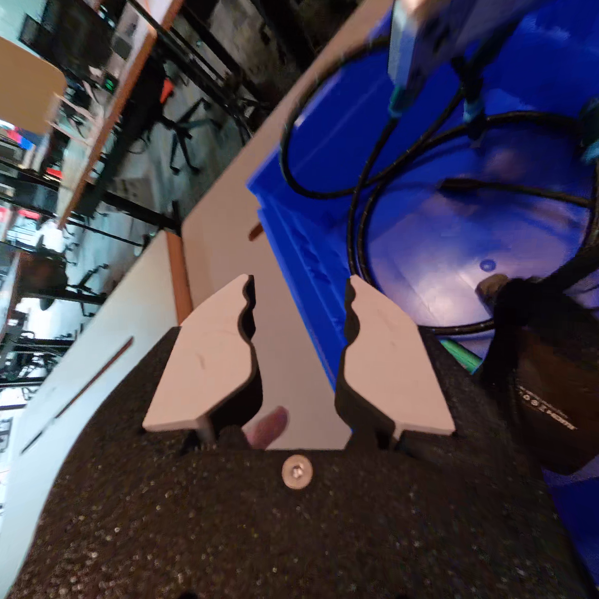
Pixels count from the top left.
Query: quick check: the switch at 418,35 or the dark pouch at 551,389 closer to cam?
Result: The switch is in front.
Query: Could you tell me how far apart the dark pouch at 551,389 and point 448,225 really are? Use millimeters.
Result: About 132 mm apart.
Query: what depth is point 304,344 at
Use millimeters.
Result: Roughly 276 mm.
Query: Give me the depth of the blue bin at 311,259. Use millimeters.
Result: 209 mm from the camera.
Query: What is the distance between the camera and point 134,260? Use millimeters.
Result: It's roughly 2624 mm from the lens.
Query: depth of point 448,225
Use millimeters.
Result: The camera is 209 mm from point 448,225.
